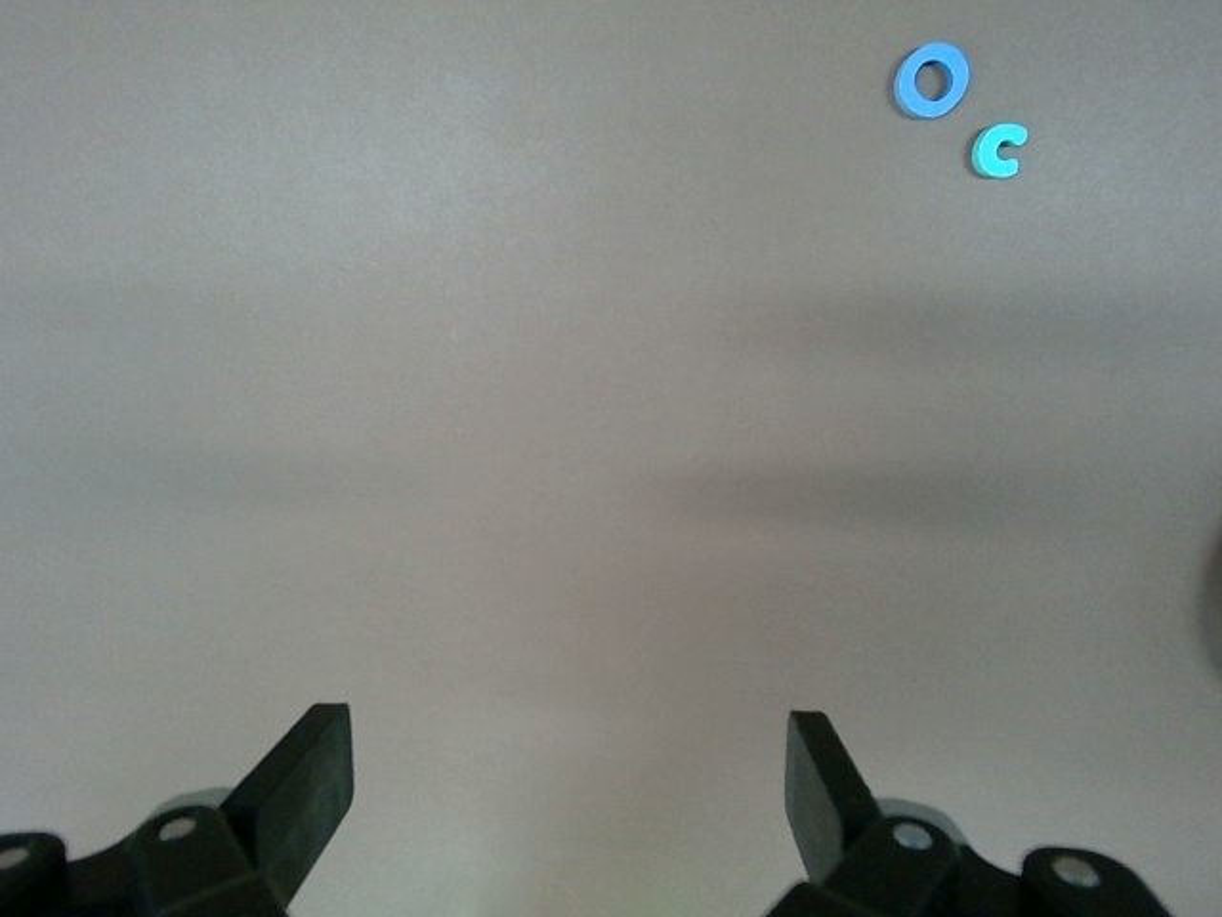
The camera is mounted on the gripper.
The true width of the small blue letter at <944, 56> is 3.5 cm.
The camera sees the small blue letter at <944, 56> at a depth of 35.8 cm.
